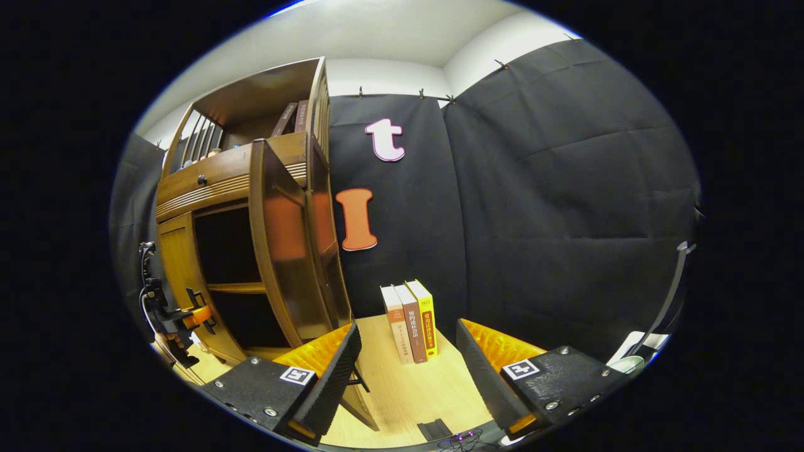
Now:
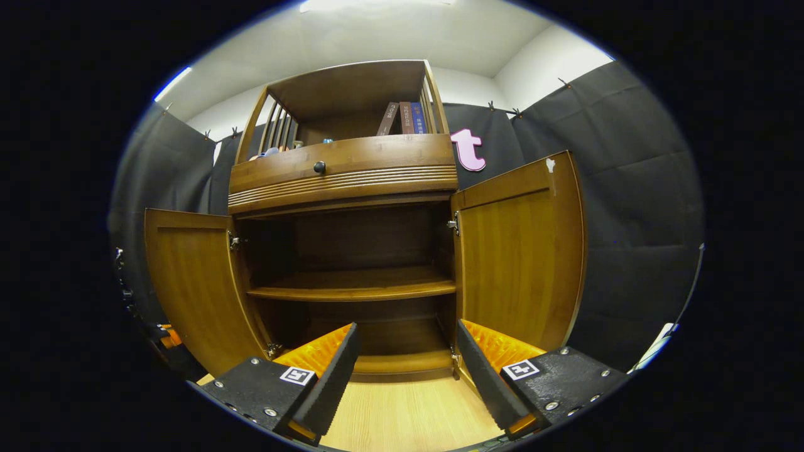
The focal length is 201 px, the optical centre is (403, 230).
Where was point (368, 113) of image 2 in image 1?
[281, 113]
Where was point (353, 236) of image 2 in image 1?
hidden
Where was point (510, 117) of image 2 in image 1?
[442, 103]
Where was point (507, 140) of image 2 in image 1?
[432, 127]
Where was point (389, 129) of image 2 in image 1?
[283, 130]
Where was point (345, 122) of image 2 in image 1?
[260, 124]
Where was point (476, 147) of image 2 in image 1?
[395, 136]
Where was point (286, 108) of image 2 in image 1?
[210, 118]
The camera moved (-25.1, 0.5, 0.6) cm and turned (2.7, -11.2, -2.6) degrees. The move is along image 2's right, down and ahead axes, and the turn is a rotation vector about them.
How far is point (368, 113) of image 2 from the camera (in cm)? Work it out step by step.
Same point in image 1: (281, 113)
Lens distortion: too large to triangulate
Depth by eye ≈ 81.4 cm
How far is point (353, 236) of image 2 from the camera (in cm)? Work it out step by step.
Same point in image 1: hidden, so can't triangulate
Depth by eye ≈ 80.2 cm
